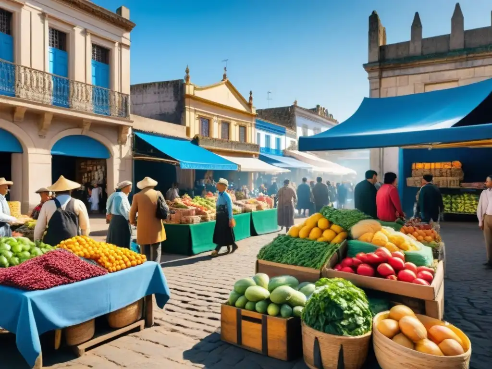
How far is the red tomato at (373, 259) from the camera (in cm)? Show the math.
Endpoints: (366, 258), (383, 258)
Real span: about 18.4 cm
Apparent span = 383 - 366 = 17 px
Focal length: about 350 px
Distance = focal length * real span / apparent span = 350 * 18.4 / 17 = 378.8 cm
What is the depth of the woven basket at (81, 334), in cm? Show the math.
Endpoints: (65, 338), (94, 328)
Real span: about 30.6 cm
Apparent span = sqrt((94 - 65)^2 + (338 - 328)^2) = 31 px
Distance = focal length * real span / apparent span = 350 * 30.6 / 31 = 345.5 cm
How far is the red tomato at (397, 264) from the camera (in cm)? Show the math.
Endpoints: (387, 262), (404, 262)
Real span: about 18.0 cm
Apparent span = 404 - 387 = 17 px
Distance = focal length * real span / apparent span = 350 * 18.0 / 17 = 370.6 cm
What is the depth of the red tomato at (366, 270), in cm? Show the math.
Endpoints: (356, 268), (374, 272)
Real span: about 19.8 cm
Apparent span = sqrt((374 - 356)^2 + (272 - 268)^2) = 18 px
Distance = focal length * real span / apparent span = 350 * 19.8 / 18 = 385.0 cm
